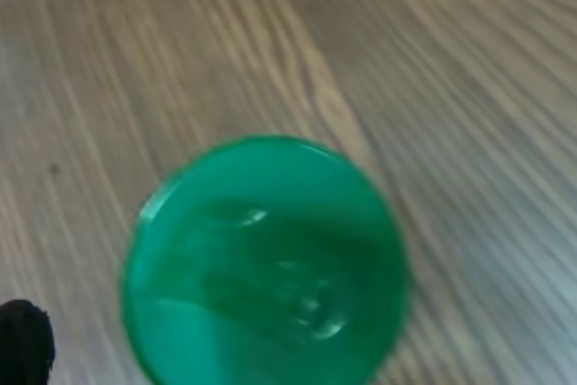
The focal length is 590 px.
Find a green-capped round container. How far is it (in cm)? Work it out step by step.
Position in the image: (267, 275)
Opposite edges: (133, 349), (391, 220)
Span in pixels = sqrt((391 - 133)**2 + (349 - 220)**2) = 288 px
Physical span ~ 6.4 cm
Distance from the camera = focal length * physical span / span in pixels = 590 * 6.4 / 288 = 13.1 cm
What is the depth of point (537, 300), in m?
0.203
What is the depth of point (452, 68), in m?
0.233
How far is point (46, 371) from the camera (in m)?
0.097
